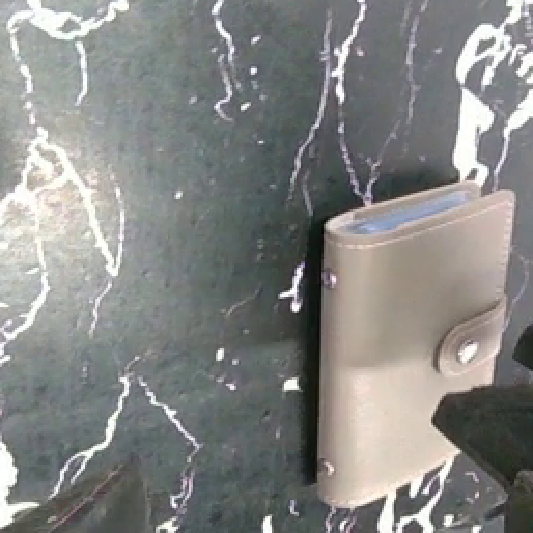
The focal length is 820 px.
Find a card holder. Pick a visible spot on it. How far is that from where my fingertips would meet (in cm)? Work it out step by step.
Where the fingertips would meet: pixel (321, 476), depth ≈ 14.9 cm
Card holder: pixel (417, 262), depth ≈ 25.6 cm
Ahead = object depth − fingertip depth = 25.6 − 14.9 = 10.7 cm
Right of the fingertips ≈ 2.9 cm
Down from the fingertips ≈ -5.4 cm
Straight-line distance = √(ahead² + right² + down²) = √(10.7² + 2.9² + (-5.4)²) = 12.3 cm
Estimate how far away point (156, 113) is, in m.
0.199
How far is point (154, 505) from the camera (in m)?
0.253
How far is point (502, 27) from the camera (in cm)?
26.6
